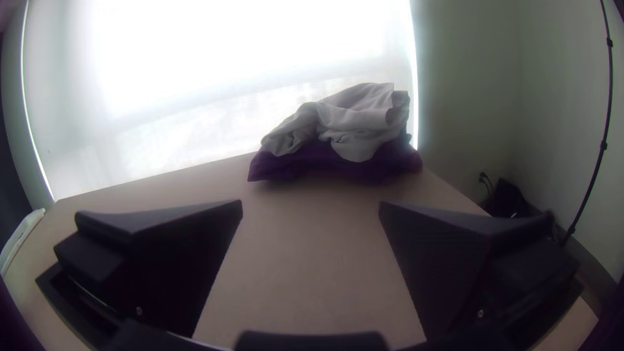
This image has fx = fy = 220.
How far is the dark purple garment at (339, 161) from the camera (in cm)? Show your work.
Physical span ~ 29.4 cm
Edges: (249, 167), (420, 157)
Span in the image = sqrt((420 - 249)**2 + (167 - 157)**2) = 171 px
Distance = focal length * physical span / span in the image = 220 * 29.4 / 171 = 37.8 cm
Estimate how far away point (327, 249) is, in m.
0.234
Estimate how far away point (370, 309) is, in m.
0.156
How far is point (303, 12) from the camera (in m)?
0.637
